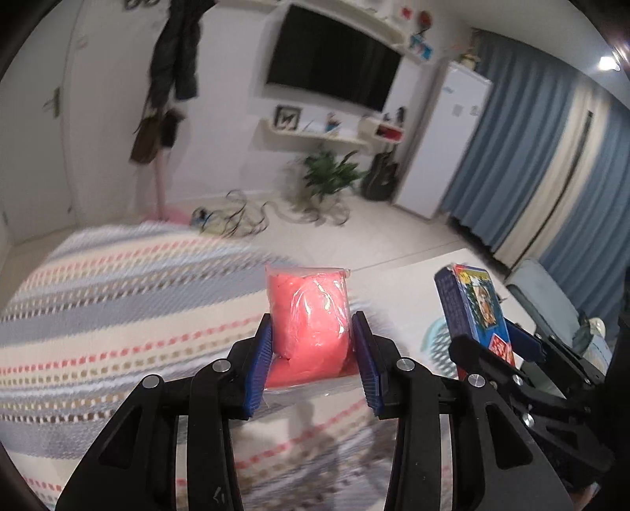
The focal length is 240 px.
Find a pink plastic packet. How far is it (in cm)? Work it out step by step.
Position in the image: (309, 315)
Opposite edges: (272, 327), (350, 327)
Apparent size = 350 - 272 = 78 px
Physical size ≈ 3.6 cm
Depth = focal length · physical size / apparent size = 240 · 3.6 / 78 = 11.1 cm
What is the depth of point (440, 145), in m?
1.939
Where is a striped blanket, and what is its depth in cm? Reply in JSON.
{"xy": [118, 315], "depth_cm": 17.2}
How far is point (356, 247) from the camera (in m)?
1.713
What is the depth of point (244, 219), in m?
1.597
